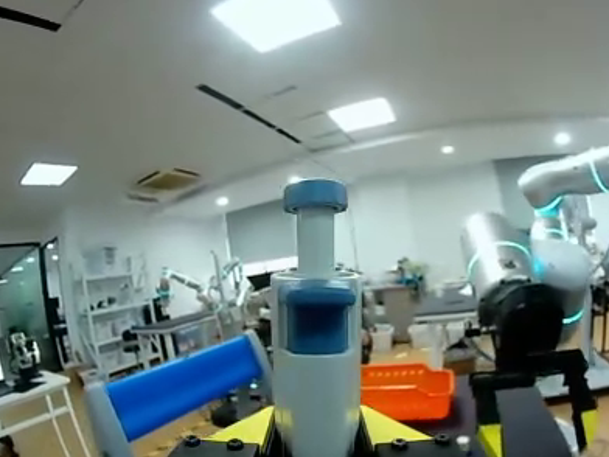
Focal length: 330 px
Can you tell how far the point at column 182, row 328 is from the camera?
1) 3.2 meters 2) 5.3 meters
1)
Could you check which is nearer to the camera, the point at column 319, row 165 or the point at column 398, row 185?
1) the point at column 398, row 185 2) the point at column 319, row 165
2)
Can you tell if the point at column 139, row 61 is more than 3 meters away from the camera?
1) Yes 2) No
2)
How far is the point at column 549, row 423 from where the picture was taken?
1) 0.2 meters 2) 0.4 meters
2)
Out of the point at column 392, row 212 and the point at column 334, row 350, which one is the farther away?
1) the point at column 334, row 350 2) the point at column 392, row 212
2)
How far apart are the point at column 182, row 328 and the point at column 398, row 185 in real space, point to point?
1) 4.0 meters 2) 7.7 meters 3) 1.1 meters 4) 2.0 meters
1)
Please estimate how far the point at column 334, row 350 lies from the point at column 392, row 212.
1) 1.8 meters 2) 3.1 meters 3) 5.5 meters 4) 1.0 meters
3)
How much is the distance from the point at column 139, row 61 to the point at column 319, row 165?
1) 4.3 meters 2) 6.1 meters 3) 3.1 meters
3)
